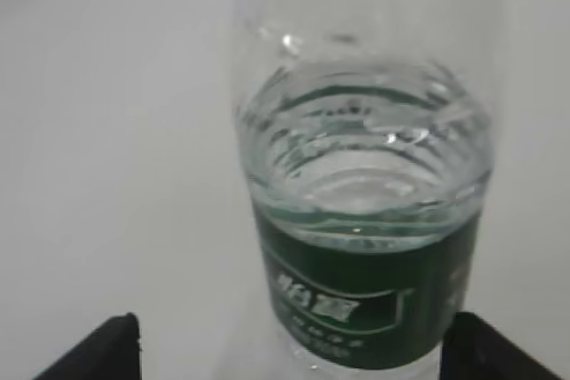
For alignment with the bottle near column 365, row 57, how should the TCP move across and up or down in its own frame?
4.6cm right, 2.5cm up
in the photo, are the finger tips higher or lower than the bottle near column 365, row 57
Lower
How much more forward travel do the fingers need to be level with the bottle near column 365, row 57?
About 20.9cm
